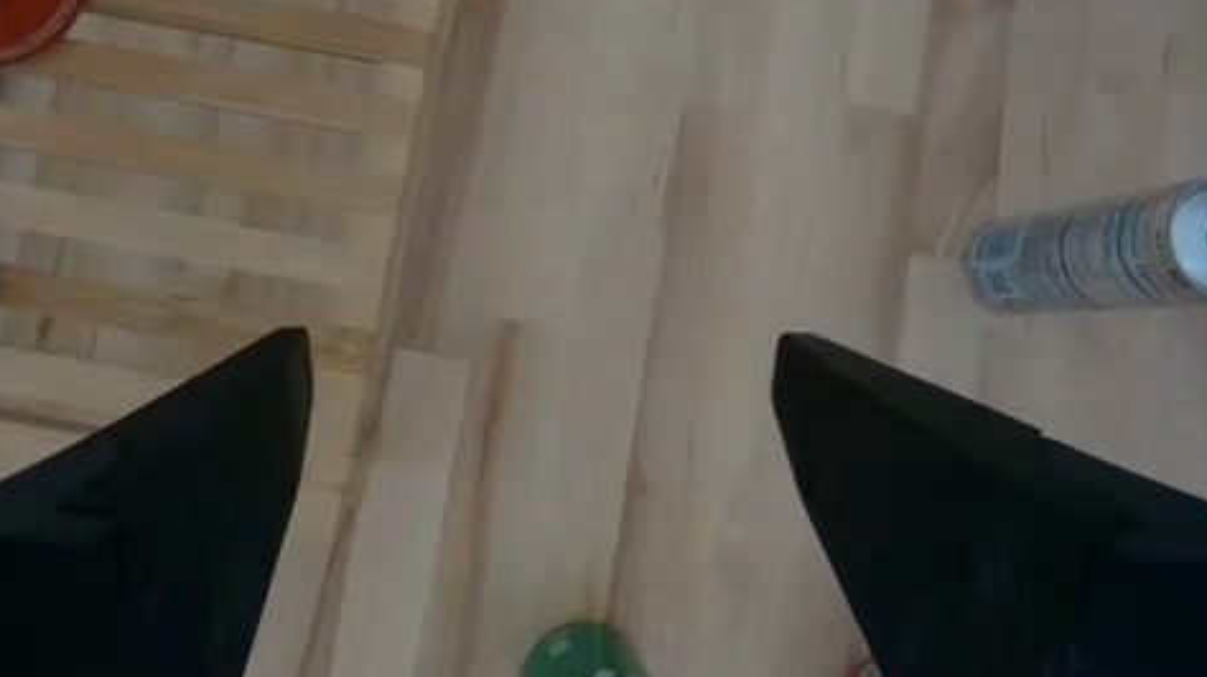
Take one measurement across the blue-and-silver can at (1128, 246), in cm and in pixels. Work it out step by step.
True size ≈ 4.8 cm
Endpoints: (1127, 200), (1131, 307)
Apparent size = √((1131 - 1127)² + (307 - 200)²) = 107 px
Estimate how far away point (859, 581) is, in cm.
9.0
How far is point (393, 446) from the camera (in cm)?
43.6
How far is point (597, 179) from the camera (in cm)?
45.9
